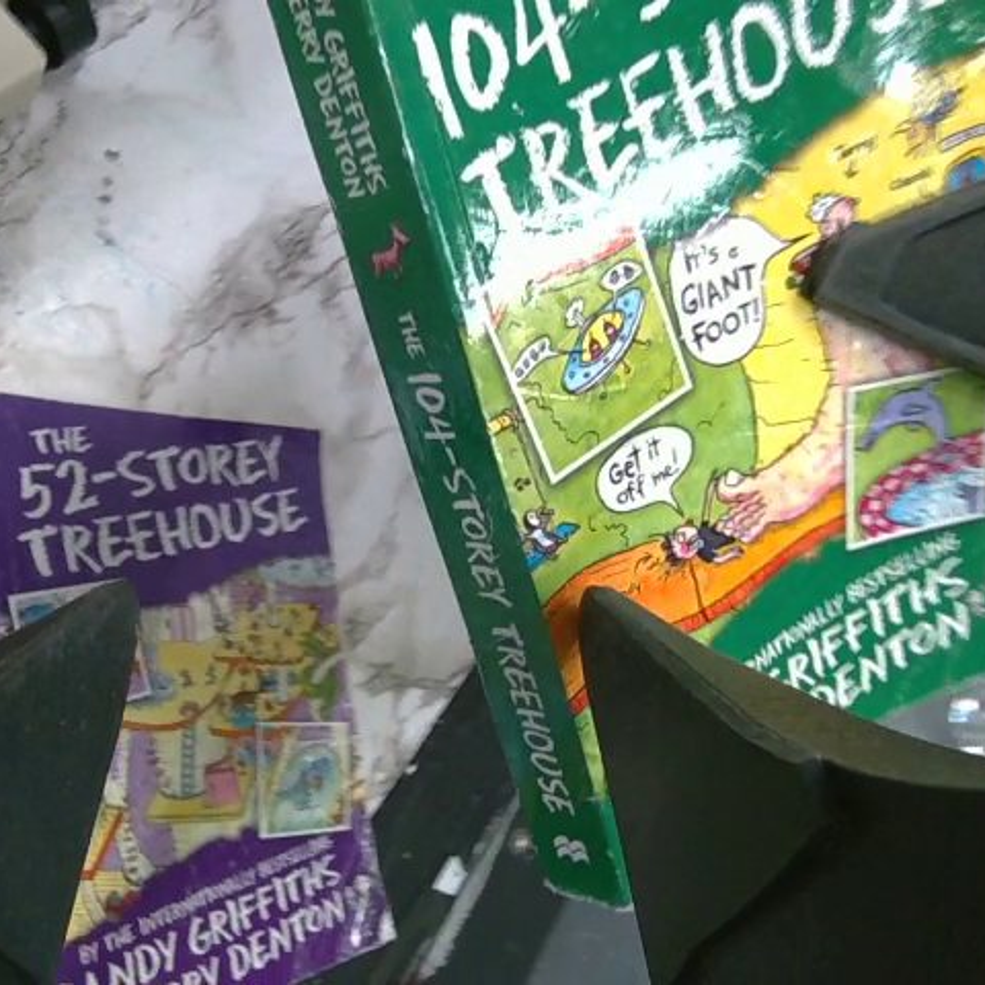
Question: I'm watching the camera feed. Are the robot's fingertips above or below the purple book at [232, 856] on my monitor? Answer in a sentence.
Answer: In the picture, the robot's fingertips are above the purple book at [232, 856].

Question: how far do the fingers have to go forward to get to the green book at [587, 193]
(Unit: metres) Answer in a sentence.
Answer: Depth-wise, along the approach, the green book at [587, 193] lies in front of the fingers by 0.048 m.

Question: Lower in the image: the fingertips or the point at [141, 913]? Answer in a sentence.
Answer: In the image, the point at [141, 913] appears lower than the fingertips.

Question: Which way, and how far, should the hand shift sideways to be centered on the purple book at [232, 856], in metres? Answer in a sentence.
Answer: The left/right displacement of the purple book at [232, 856] relative to the tool tip is 0.045 m to the left.

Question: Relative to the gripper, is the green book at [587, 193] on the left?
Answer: No.

